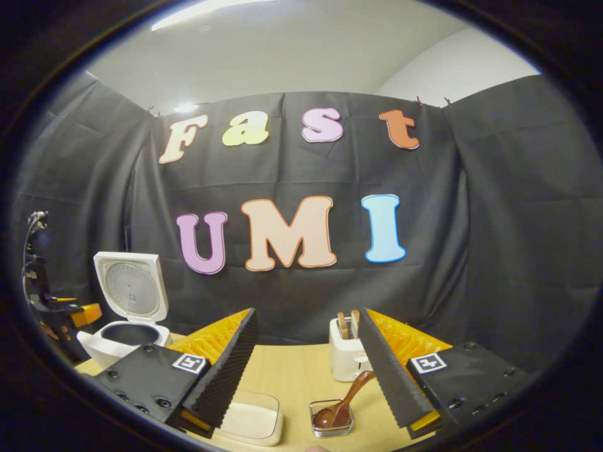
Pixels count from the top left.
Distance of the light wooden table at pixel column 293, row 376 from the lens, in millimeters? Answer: 440mm
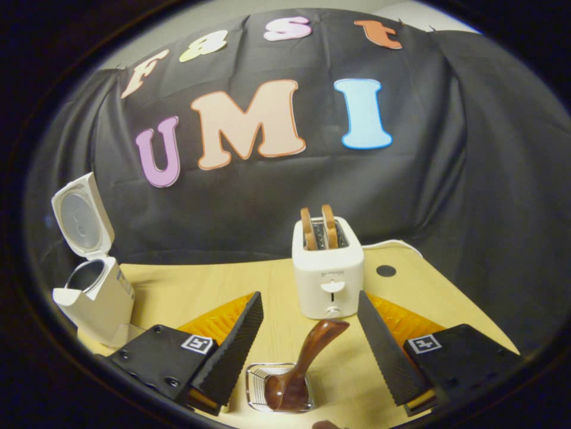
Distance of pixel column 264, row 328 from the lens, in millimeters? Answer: 330mm
